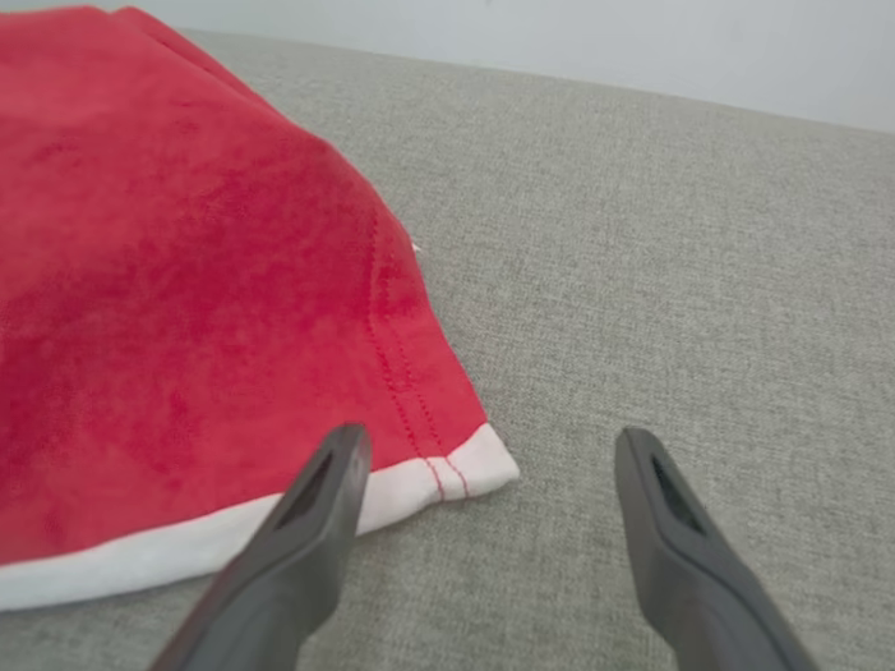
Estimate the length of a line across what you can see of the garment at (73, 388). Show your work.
Actual span: about 11.5 cm
Endpoints: (16, 14), (105, 594)
Apparent span = sqrt((105 - 16)^2 + (594 - 14)^2) = 587 px
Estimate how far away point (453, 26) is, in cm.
48.6
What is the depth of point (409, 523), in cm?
13.1
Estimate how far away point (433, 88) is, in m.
0.28
